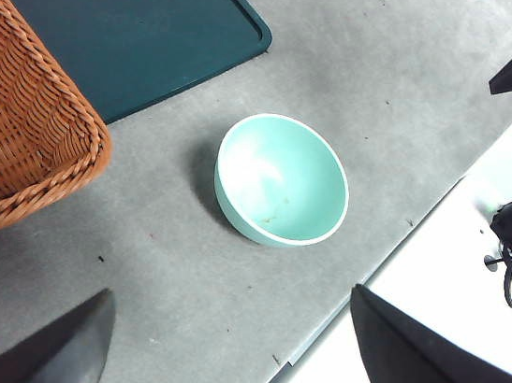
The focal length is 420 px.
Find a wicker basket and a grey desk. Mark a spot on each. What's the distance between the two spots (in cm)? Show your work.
Wicker basket: at (13, 131), depth ≈ 32.8 cm
Grey desk: at (163, 281), depth ≈ 33.2 cm
Gap across the image ≈ 16.3 cm
Depth gap = 33.2 − 32.8 = 0.4 cm
Distance = √(gap across the image² + depth gap²) = √(16.3² + 0.4²) = 16.3 cm
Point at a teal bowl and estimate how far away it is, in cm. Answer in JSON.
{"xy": [283, 180], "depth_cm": 41.1}
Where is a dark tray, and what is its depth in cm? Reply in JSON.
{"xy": [135, 37], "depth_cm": 41.6}
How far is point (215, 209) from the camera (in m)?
0.376
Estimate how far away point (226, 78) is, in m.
0.445
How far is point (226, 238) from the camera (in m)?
0.368
